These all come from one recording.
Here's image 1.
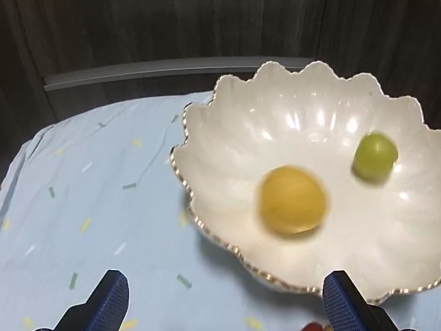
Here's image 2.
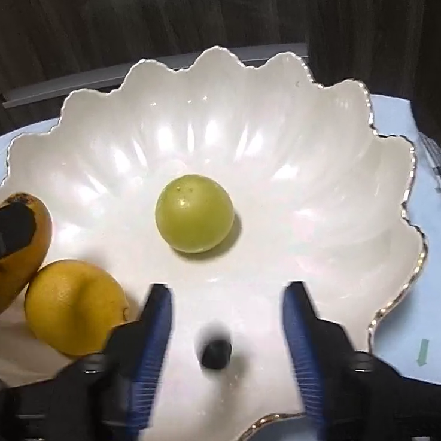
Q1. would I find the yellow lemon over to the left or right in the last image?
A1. left

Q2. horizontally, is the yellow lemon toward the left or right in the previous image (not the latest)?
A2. right

